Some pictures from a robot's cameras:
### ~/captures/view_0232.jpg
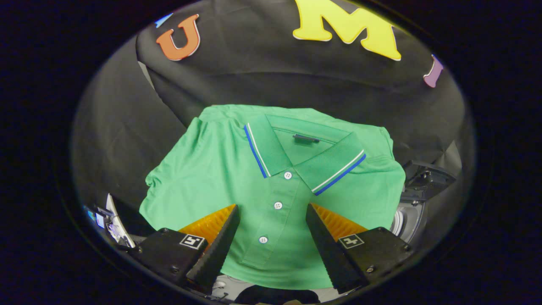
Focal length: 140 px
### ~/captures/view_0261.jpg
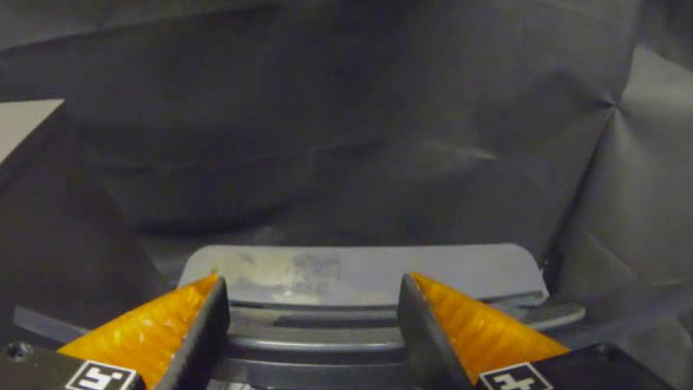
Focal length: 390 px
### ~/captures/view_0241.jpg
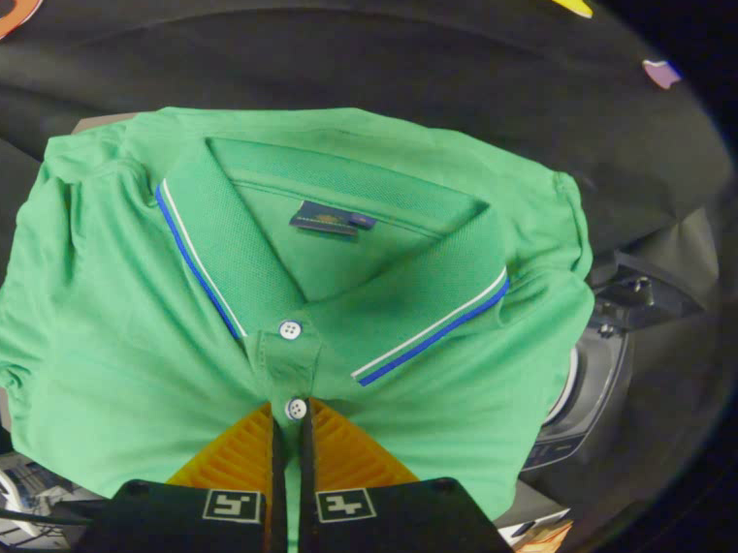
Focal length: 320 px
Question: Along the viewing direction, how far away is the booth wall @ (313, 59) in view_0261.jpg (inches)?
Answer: approx. 23.6 inches

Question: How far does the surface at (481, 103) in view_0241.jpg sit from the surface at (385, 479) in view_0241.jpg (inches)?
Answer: approx. 24.1 inches

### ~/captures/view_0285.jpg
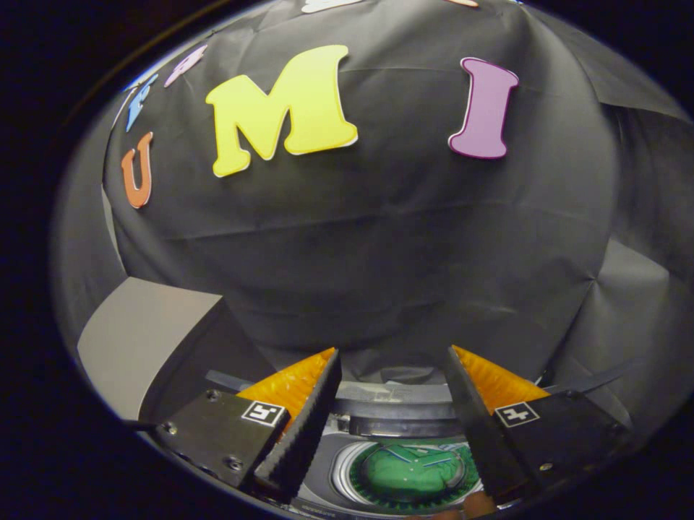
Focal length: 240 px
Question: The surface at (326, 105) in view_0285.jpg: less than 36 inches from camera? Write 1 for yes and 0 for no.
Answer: 1

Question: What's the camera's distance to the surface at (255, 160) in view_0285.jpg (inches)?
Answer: approx. 18.3 inches

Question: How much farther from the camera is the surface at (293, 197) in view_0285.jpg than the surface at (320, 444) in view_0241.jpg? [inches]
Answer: 16.4 inches

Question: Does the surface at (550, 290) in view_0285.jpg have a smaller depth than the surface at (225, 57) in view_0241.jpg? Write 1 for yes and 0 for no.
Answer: 0

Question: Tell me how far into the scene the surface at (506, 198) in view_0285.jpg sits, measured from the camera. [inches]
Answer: approx. 17.7 inches

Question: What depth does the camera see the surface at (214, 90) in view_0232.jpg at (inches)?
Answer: approx. 24.1 inches

